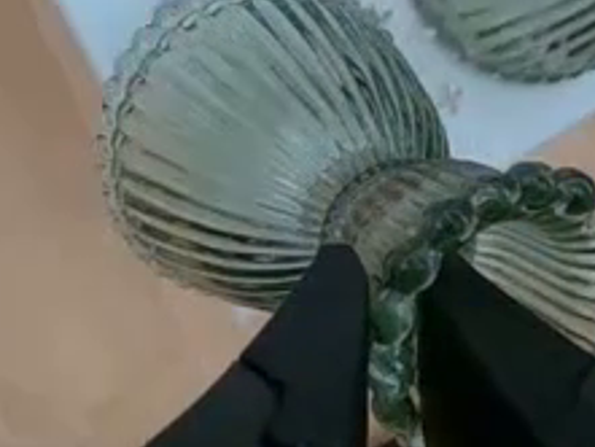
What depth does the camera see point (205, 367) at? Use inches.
14.3
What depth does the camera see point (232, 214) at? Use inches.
5.1
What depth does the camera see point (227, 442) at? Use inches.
2.5
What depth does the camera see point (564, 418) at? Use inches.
2.6
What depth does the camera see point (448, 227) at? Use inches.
4.0
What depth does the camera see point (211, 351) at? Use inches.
14.3
